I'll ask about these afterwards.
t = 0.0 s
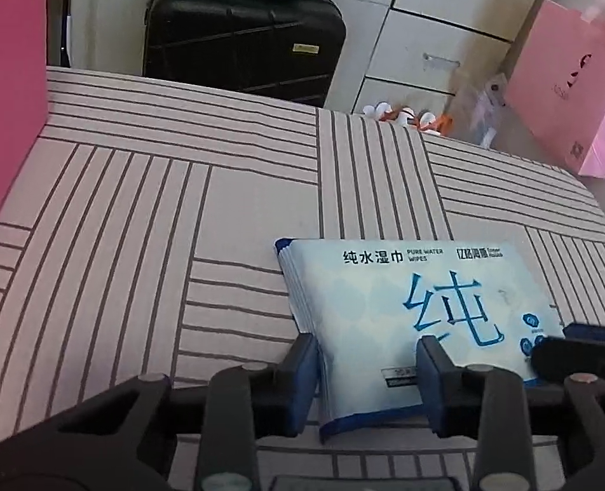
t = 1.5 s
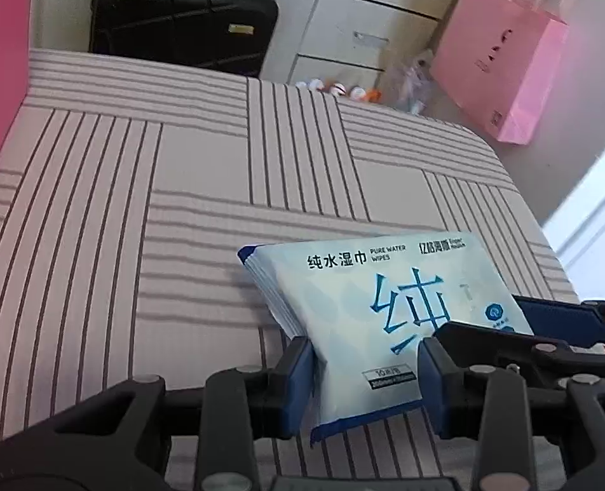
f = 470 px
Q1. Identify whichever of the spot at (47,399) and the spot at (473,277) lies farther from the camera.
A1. the spot at (473,277)

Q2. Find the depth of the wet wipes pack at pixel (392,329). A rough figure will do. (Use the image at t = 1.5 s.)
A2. 0.18 m

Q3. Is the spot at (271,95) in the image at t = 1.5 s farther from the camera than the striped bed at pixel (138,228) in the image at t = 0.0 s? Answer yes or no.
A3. yes

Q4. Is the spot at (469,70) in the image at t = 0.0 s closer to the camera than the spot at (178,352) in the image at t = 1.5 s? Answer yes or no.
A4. no

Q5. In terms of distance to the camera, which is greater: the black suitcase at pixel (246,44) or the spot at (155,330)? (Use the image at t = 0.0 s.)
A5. the black suitcase at pixel (246,44)

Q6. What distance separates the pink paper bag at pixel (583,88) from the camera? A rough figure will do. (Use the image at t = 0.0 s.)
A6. 0.69 m

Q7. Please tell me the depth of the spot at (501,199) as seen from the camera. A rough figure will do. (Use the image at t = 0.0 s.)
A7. 0.27 m

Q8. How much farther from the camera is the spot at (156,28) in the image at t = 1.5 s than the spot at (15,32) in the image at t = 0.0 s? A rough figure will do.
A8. 0.60 m

